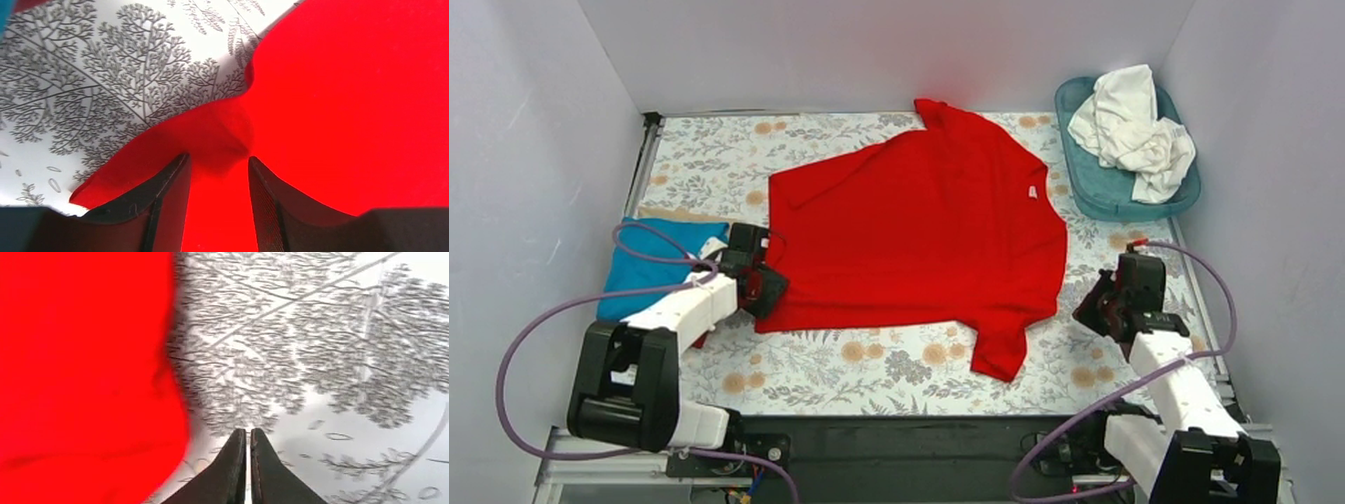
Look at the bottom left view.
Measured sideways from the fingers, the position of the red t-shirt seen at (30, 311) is 10.2 centimeters to the left.
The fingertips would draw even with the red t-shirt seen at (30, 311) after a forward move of 7.2 centimeters.
